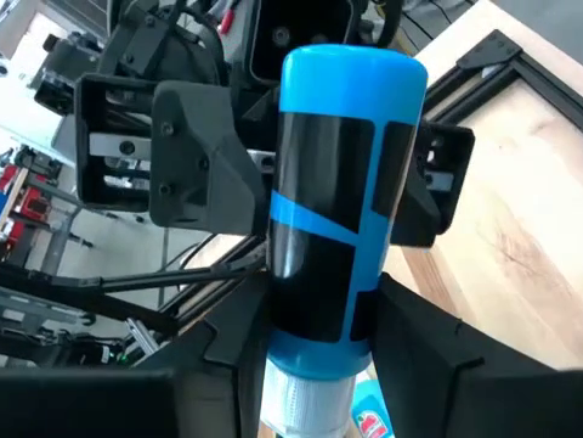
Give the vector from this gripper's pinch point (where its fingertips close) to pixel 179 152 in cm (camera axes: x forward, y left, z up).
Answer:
(4.7, 5.2, 4.5)

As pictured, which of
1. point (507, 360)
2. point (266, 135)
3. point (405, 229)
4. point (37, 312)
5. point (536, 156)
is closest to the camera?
point (507, 360)

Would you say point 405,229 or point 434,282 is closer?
point 405,229

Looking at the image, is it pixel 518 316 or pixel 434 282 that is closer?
pixel 518 316

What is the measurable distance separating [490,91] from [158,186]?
18.81 inches

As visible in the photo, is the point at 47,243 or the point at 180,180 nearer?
the point at 180,180

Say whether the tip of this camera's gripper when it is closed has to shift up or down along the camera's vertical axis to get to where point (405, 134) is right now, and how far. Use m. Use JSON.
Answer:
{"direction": "up", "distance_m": 0.038}

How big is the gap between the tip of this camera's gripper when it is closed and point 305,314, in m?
0.014

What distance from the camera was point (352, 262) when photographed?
0.304 ft

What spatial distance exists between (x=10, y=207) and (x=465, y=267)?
399.5 cm

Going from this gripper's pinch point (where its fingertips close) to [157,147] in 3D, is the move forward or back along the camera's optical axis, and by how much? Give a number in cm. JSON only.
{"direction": "forward", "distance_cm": 4.5}

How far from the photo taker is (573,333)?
13.55 inches

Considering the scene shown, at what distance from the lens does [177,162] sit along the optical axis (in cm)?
15.7

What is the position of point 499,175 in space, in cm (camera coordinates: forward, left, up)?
(45.3, -23.6, 4.9)

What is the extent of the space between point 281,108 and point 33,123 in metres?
4.379

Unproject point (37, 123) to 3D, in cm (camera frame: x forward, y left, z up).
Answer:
(361.0, 239.3, 89.7)

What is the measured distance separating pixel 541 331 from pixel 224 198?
36.0 cm

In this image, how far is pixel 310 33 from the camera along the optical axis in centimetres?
18.0

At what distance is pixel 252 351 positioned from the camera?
72mm

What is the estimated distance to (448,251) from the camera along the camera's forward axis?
458 mm

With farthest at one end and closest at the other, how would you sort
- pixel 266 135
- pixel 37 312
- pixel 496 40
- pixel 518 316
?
pixel 37 312 → pixel 496 40 → pixel 518 316 → pixel 266 135

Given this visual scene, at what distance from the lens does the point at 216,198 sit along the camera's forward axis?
0.432ft

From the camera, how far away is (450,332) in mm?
71

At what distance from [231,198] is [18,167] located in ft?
14.440

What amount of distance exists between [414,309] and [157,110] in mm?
119

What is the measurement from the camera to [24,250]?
379.2 centimetres

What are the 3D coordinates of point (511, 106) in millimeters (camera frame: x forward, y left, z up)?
(477, -264, 135)
